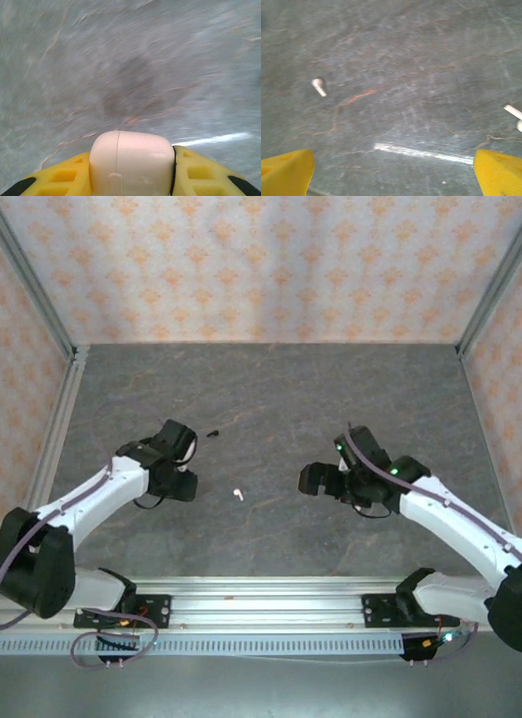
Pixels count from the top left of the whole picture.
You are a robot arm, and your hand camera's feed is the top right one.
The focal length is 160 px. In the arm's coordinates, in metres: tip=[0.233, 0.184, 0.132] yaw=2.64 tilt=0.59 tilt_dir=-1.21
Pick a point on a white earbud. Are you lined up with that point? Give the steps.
White earbud: at (318, 86)
Going straight down, the gripper lands at: (435, 117)
Error right in the picture ≈ -0.190 m
Error up in the picture ≈ 0.037 m
Picture right, in the arm's axes = (cos(yaw), sin(yaw)) = (cos(2.64), sin(2.64)) = (-0.877, 0.481)
Picture up, in the arm's axes = (-sin(yaw), cos(yaw)) = (-0.481, -0.877)
Move = error right × picture right + error up × picture up = -0.190 × (-0.877, 0.481) + 0.037 × (-0.481, -0.877) = (0.149, -0.124) m
Goal = tip + move = (0.233, 0.184) + (0.149, -0.124) = (0.382, 0.060) m
Distance to move = √(0.149² + (-0.124)²) = 0.194 m
Lined up (within 0.02 m)? 0.194 ≥ 0.02, so no
